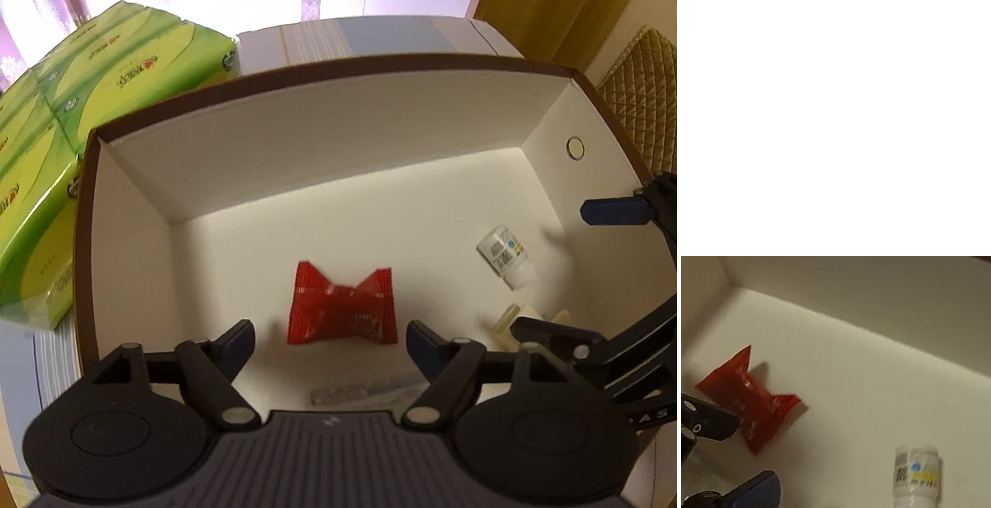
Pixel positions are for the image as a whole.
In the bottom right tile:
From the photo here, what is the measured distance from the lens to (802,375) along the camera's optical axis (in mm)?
270

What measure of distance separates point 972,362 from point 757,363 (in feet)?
0.560

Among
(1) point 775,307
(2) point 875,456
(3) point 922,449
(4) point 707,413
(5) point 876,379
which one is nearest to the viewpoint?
(4) point 707,413

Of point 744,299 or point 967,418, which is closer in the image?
point 967,418

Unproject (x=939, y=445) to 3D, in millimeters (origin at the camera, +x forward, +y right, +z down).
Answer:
(227, 71, 44)

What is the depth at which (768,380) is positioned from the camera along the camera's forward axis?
0.271m

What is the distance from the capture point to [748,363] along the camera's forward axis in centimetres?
24.8

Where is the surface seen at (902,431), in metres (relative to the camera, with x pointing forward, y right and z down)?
(0.236, 0.046, 0.035)

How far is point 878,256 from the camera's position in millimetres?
203

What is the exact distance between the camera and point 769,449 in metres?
0.242

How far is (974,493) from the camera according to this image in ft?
0.678

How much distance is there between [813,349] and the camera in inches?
11.04

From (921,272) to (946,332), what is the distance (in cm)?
5.3

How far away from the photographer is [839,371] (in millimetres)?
267

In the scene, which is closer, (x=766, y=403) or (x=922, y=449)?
(x=922, y=449)

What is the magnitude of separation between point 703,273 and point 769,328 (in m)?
0.088

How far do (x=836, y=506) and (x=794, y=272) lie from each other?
177 millimetres
